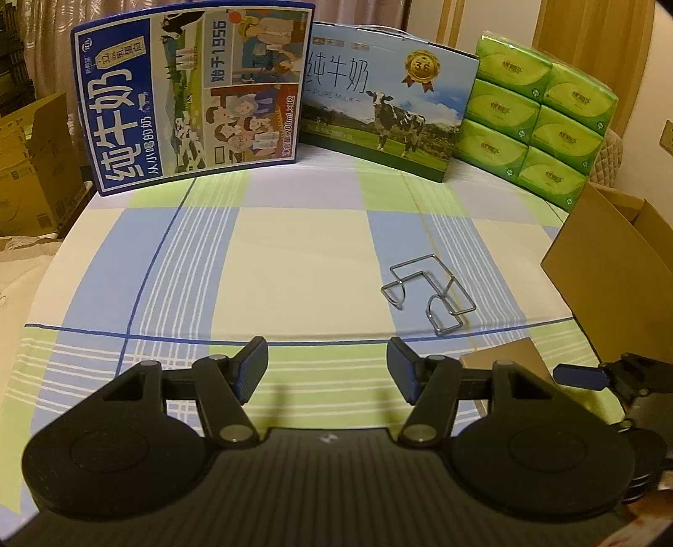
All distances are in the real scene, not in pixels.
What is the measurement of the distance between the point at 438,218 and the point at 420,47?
226 millimetres

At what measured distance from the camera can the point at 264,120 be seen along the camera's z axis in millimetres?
356

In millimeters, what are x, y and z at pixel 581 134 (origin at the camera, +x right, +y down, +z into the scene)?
(421, -220, 359)

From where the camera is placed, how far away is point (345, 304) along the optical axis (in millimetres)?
259

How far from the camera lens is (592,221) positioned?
24.2 centimetres

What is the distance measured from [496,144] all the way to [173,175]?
51.1cm

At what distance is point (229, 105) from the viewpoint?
32.2 centimetres

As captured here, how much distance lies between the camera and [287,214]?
33.5cm

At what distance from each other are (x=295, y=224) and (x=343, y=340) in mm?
142

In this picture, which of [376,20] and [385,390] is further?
[376,20]

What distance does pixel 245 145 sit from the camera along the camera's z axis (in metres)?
0.370

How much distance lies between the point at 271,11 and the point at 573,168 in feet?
1.701

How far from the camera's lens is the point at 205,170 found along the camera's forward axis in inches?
14.53

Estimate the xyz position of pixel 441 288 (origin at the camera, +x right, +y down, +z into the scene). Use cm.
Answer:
(10.7, 2.1, 28.4)

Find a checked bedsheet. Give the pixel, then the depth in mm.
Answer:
(295, 261), 286 mm

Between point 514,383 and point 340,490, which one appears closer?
point 340,490

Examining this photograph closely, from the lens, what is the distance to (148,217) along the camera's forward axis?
306 millimetres

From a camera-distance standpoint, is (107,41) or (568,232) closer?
(107,41)

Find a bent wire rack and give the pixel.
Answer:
(429, 295)

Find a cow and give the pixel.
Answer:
(387, 114)
